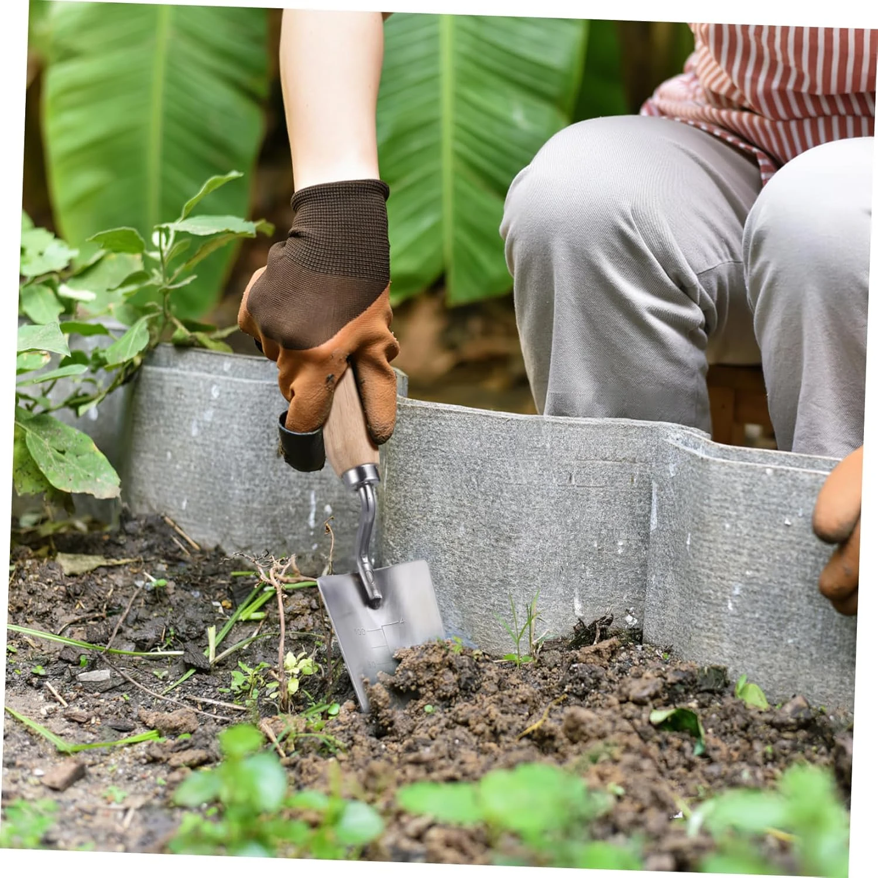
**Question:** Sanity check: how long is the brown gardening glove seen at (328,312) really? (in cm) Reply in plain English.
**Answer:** Around 21.8 cm, longest side.

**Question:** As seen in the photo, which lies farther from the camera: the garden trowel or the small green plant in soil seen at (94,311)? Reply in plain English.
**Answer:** The small green plant in soil is further.

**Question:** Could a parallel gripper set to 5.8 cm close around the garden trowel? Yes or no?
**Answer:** no

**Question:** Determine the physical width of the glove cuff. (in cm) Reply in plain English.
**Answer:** Probably around 8.8 cm.

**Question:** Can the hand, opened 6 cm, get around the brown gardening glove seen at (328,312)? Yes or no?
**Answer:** no

